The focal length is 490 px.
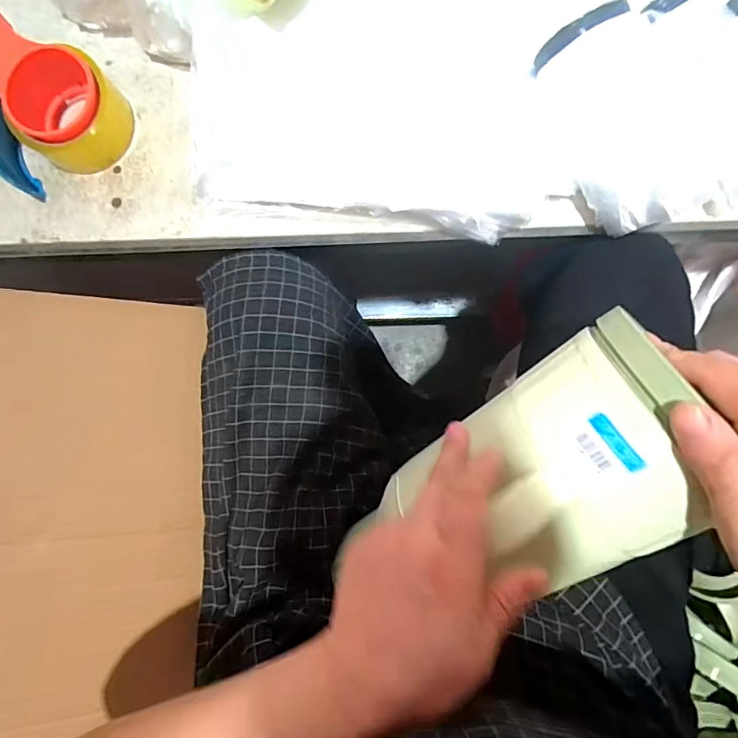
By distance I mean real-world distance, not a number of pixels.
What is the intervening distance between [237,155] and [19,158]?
216 mm

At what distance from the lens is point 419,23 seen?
0.43m

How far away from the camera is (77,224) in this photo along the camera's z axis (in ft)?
1.47

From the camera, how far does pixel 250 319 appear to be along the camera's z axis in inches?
15.96

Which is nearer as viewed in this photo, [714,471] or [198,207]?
[714,471]

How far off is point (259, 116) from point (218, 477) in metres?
0.31

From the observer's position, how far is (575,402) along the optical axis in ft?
0.92

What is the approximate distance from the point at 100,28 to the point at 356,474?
19.17 inches

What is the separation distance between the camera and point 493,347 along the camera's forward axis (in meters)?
1.02

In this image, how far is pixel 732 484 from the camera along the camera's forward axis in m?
0.23

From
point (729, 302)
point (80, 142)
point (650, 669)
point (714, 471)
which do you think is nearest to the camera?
point (714, 471)

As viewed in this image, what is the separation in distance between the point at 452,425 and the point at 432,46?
331 millimetres

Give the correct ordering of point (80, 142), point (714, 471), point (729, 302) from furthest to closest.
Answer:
point (729, 302) > point (80, 142) > point (714, 471)

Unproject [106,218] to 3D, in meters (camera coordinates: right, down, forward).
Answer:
(-0.248, -0.142, 0.449)

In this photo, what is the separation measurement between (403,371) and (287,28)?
72.7 cm

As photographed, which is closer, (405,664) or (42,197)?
(405,664)

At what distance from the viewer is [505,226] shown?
1.408ft

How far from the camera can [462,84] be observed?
1.397ft

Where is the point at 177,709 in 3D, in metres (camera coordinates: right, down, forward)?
(-0.110, 0.194, 0.269)

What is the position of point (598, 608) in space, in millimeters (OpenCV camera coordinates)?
(172, 181, 373)

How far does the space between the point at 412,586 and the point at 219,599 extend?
22.9cm

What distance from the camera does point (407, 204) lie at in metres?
0.42

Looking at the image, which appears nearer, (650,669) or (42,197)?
(650,669)
